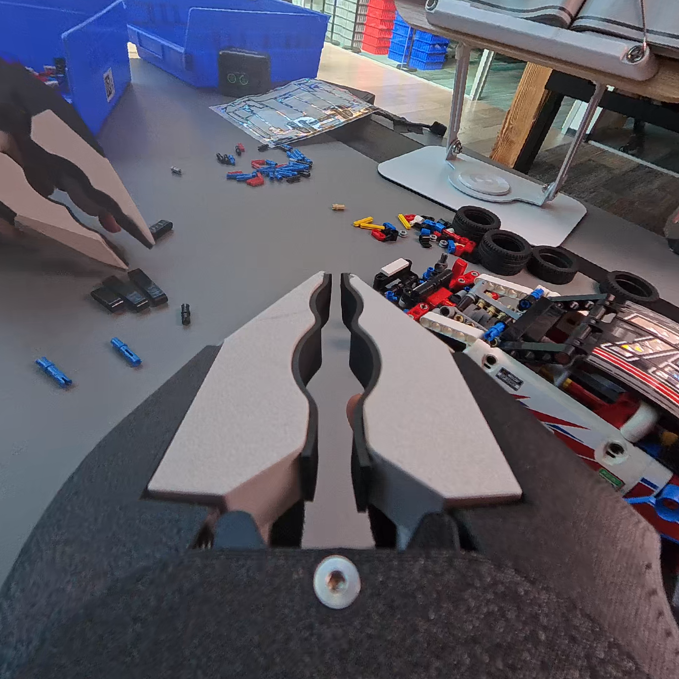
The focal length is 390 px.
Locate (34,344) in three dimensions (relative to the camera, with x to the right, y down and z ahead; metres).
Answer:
(-0.175, 0.002, 0.223)

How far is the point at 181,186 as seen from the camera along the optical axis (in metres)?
0.37

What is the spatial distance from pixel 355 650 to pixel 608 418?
188 millimetres

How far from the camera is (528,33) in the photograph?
0.31 m

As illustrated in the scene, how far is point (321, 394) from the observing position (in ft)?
0.75

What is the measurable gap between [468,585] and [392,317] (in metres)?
0.07

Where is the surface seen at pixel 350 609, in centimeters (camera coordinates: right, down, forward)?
(0.1, 3.3, 5.0)

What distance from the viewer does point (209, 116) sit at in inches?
19.96

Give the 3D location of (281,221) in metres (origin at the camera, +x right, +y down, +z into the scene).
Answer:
(-0.053, -0.111, 0.350)

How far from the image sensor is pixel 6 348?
0.22m

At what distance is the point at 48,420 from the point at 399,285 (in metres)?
0.22

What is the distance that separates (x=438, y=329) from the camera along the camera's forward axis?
0.756 feet

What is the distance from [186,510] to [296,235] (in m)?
0.30

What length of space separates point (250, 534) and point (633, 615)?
0.05 meters

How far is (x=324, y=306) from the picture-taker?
122 mm

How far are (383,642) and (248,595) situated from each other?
1.7 centimetres

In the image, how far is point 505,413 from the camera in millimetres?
80

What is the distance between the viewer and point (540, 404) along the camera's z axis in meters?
0.19
